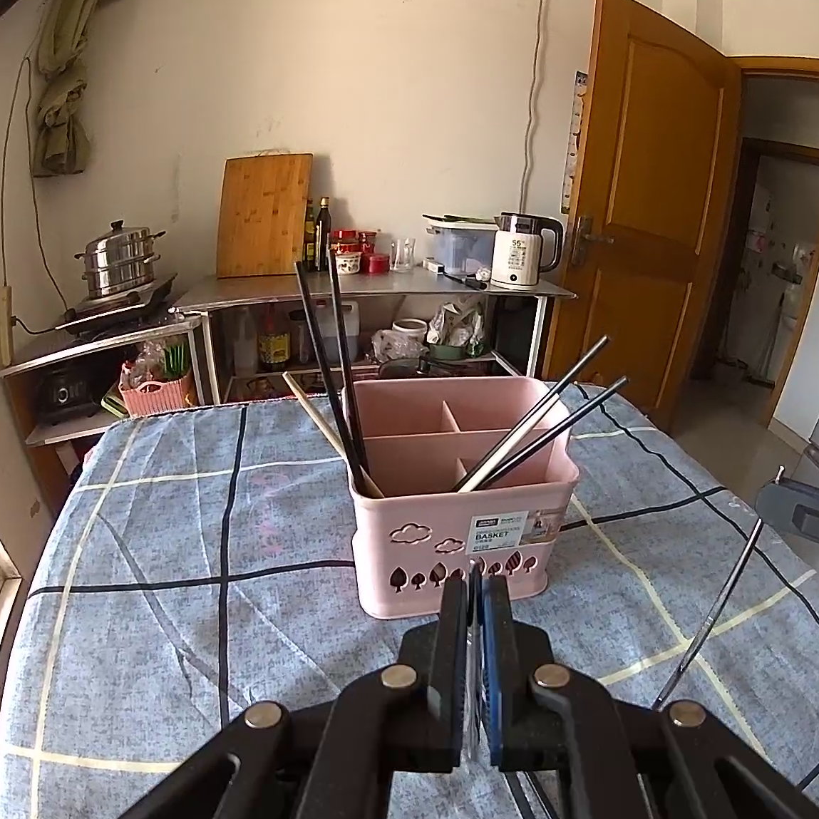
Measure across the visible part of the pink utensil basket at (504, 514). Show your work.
Physical size ~ 13.8 cm
Edges: (353, 500), (571, 492)
Size in pixels = sqrt((571 - 353)**2 + (500 - 492)**2) = 218 px
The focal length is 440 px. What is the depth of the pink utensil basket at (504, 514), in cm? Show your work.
Distance from the camera = focal length * physical size / size in pixels = 440 * 13.8 / 218 = 27.9 cm
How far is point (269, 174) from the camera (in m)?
1.091
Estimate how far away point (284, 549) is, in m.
0.340
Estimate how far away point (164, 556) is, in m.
0.306
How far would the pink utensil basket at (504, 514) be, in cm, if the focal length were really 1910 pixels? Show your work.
Distance from the camera = focal length * physical size / size in pixels = 1910 * 13.8 / 218 = 120.9 cm
